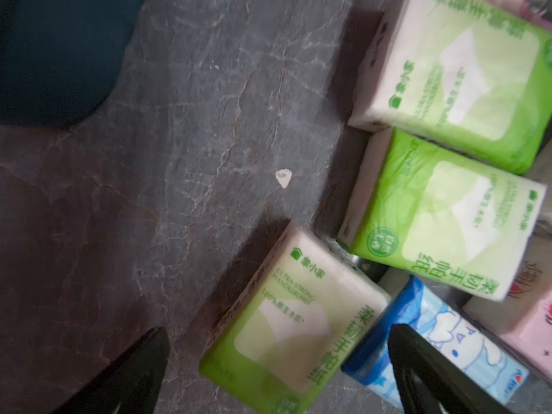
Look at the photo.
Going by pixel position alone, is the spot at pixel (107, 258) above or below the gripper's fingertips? above
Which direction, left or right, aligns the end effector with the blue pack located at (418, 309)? right
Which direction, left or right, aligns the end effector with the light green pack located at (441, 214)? right
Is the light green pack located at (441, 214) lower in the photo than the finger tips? no
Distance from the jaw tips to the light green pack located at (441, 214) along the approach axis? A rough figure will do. 2 centimetres
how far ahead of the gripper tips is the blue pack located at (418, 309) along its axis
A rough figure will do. 1 centimetre
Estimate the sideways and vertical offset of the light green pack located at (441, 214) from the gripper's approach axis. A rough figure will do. right 7 centimetres, up 4 centimetres
